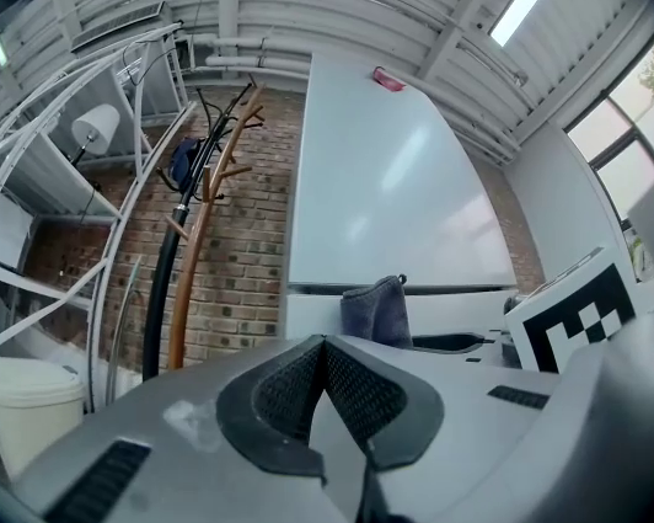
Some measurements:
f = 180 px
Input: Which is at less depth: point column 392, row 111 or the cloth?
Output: cloth
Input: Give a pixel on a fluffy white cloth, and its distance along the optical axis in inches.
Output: Not found.
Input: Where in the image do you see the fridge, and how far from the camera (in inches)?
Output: column 396, row 197, 10.7 inches
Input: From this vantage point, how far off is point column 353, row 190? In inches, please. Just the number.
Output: 9.9
